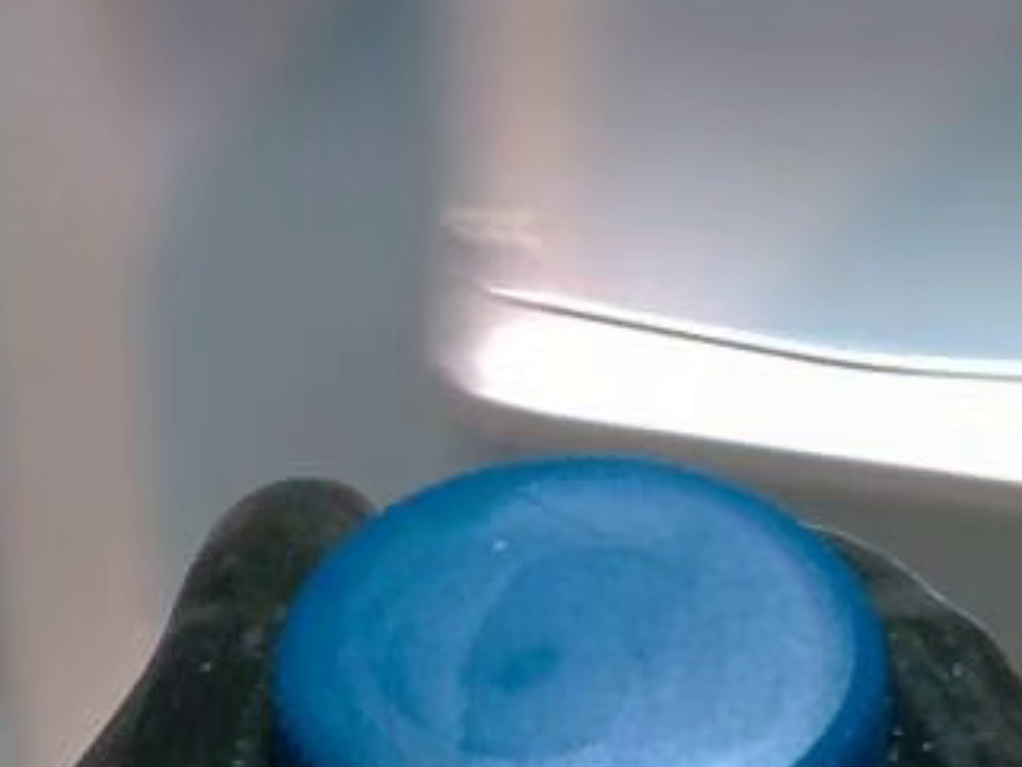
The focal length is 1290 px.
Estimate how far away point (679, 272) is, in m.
0.322
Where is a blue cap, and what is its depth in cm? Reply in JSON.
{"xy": [584, 685], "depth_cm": 6.2}
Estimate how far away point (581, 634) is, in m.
0.065
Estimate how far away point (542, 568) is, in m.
0.068
